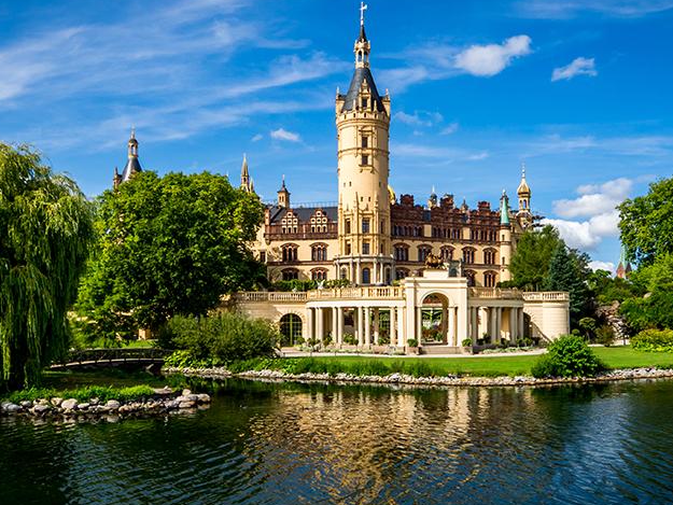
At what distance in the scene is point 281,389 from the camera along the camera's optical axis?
3496 centimetres

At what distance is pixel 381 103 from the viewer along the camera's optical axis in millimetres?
78427

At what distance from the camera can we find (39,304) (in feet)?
85.3

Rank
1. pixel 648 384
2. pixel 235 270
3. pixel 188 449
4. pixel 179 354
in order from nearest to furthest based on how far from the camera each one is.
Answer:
pixel 188 449 < pixel 648 384 < pixel 179 354 < pixel 235 270

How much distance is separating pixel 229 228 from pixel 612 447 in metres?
41.5

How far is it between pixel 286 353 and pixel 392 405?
18739mm

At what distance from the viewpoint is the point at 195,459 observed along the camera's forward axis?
20.3 m

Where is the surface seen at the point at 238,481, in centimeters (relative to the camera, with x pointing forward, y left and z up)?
(1811, 274, -642)

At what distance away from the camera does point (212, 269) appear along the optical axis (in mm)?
48265

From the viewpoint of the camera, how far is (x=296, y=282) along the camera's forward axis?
6612cm

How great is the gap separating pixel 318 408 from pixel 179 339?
16.6 m

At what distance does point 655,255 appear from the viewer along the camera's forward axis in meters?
70.3

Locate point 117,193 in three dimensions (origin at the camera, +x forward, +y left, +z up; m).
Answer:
(55.87, 18.91, 5.12)

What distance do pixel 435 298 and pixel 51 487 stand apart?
3608 centimetres

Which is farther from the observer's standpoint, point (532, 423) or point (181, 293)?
point (181, 293)

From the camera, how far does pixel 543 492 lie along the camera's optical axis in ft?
56.4

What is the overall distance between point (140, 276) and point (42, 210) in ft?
67.2

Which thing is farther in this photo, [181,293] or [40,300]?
[181,293]

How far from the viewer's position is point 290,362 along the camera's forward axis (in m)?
40.3

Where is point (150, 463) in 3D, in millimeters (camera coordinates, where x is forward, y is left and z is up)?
(19896, 5720, -6482)

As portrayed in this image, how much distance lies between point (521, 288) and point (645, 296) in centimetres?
1164

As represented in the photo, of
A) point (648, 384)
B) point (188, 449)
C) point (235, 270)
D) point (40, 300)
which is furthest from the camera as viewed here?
point (235, 270)

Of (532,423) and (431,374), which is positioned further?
(431,374)
